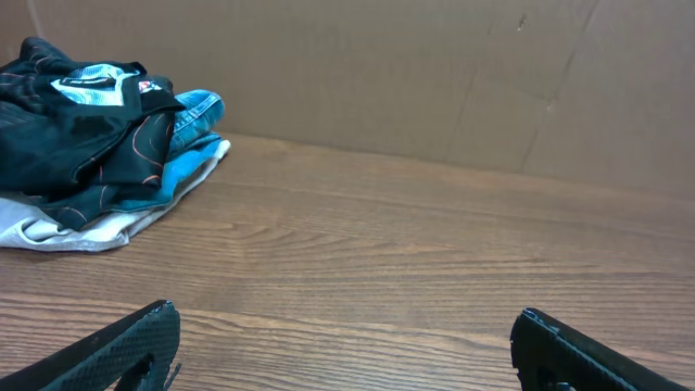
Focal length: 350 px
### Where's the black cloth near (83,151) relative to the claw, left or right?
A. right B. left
B. left

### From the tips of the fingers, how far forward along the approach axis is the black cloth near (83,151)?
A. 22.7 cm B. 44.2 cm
A. 22.7 cm

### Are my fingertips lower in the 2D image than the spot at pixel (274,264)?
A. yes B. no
A. yes

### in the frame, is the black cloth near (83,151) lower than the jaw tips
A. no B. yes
A. no

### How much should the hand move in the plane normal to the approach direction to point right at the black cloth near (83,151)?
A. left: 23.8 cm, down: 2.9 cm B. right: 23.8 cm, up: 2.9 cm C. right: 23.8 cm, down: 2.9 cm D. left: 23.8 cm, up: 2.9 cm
A. left: 23.8 cm, down: 2.9 cm

